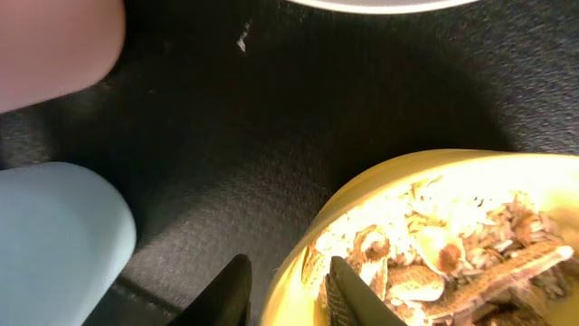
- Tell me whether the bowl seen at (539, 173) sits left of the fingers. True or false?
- false
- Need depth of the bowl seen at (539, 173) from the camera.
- 8.7 cm
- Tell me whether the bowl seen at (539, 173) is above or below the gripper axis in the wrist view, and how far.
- up 3.2 cm
